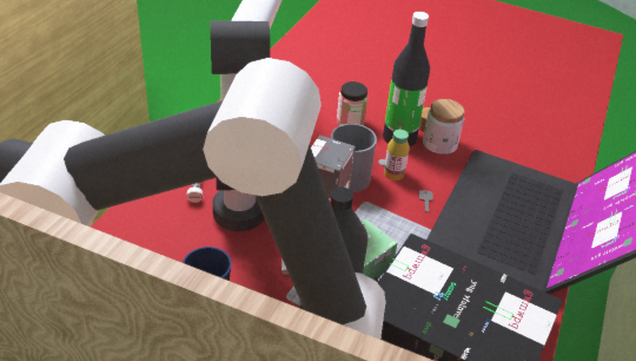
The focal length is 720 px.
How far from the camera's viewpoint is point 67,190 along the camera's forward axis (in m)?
0.767

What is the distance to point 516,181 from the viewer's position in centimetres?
147.7

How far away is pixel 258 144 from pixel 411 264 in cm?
58.9

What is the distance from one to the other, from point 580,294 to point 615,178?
1.290 metres

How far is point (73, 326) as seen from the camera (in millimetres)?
634

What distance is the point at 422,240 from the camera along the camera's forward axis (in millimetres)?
1274

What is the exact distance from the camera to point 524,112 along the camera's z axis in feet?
5.551

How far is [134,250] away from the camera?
55.4 centimetres

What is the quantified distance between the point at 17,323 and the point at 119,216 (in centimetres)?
68.2

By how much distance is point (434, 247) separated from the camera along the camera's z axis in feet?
4.142

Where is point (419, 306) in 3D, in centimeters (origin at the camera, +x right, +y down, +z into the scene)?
(16.6, 20.3, 116.1)

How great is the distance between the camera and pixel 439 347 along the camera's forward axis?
3.617 feet

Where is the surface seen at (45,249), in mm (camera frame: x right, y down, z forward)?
(-213, 54, 577)

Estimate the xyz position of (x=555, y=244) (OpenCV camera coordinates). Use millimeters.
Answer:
(451, 122, 1345)

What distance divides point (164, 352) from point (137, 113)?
2169 mm

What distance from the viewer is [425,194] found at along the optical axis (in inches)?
56.86
